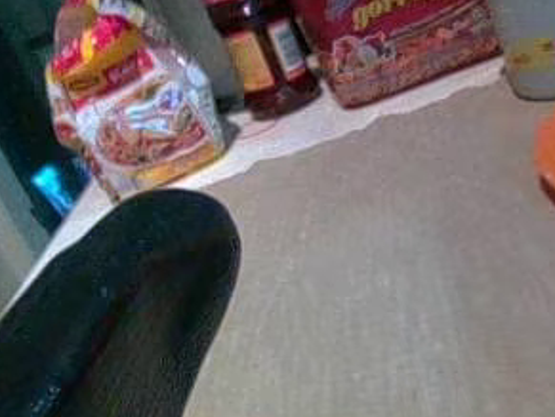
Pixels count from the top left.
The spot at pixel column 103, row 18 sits 53.9 centimeters from the camera.
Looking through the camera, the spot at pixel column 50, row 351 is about 7.0 centimeters away.
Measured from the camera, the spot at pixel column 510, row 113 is 42.4 centimeters away.
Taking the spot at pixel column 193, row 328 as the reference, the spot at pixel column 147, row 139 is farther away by 45.4 centimeters.
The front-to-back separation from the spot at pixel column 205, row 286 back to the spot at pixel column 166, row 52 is 45.9 centimeters.
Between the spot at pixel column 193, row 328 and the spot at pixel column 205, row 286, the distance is 0.5 centimeters.
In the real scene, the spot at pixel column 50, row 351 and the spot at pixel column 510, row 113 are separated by 39.1 centimeters, point to point.
